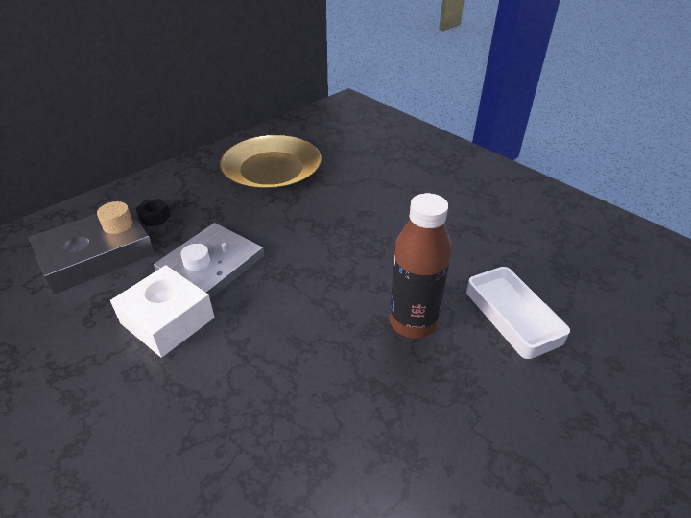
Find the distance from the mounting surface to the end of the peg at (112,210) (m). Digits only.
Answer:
0.021
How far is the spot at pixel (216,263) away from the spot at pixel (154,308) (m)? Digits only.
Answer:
0.094
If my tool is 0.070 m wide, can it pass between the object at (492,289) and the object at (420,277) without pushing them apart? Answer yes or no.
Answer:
No
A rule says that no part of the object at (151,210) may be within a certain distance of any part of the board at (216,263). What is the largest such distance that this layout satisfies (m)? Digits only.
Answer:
0.061
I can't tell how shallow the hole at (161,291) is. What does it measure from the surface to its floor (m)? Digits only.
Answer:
0.014
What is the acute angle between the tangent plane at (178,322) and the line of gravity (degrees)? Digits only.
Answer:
1
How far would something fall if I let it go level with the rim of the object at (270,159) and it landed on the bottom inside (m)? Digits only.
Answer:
0.013
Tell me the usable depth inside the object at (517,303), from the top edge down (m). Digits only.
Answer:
0.014
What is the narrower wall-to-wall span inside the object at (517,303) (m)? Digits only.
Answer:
0.044
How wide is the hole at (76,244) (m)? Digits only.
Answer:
0.025
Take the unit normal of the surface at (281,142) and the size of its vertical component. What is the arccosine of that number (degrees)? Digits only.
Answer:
28
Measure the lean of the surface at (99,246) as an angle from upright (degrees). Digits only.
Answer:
90
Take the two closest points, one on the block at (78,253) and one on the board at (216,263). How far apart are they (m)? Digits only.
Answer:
0.026
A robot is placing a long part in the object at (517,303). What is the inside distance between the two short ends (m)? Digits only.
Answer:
0.094
